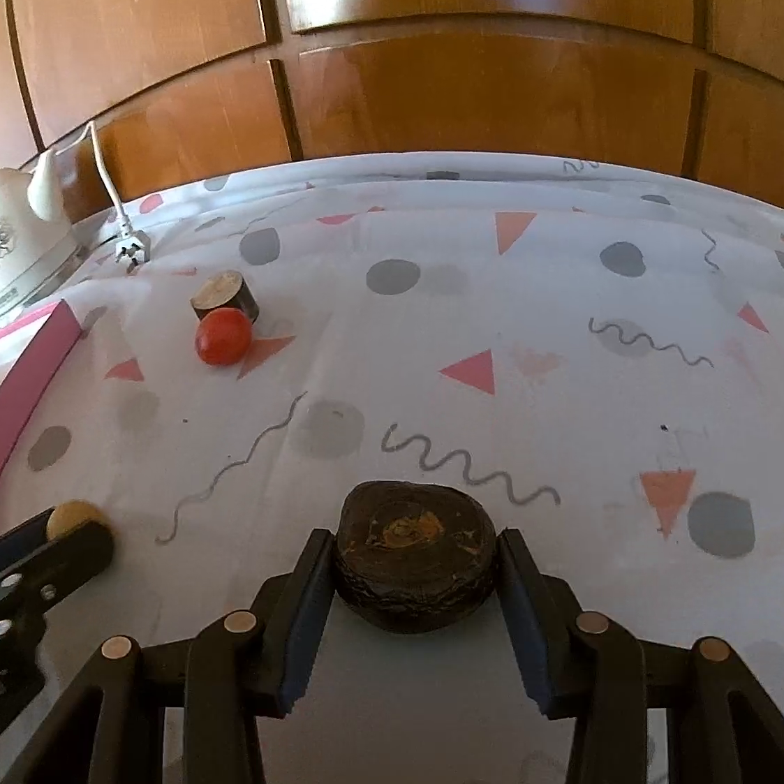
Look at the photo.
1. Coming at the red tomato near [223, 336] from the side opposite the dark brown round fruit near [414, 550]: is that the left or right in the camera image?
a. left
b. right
a. left
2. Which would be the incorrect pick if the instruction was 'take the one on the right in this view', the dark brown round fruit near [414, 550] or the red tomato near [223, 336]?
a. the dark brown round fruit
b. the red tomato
b. the red tomato
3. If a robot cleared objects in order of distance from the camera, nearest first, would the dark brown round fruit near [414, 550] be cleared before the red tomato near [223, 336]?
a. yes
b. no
a. yes
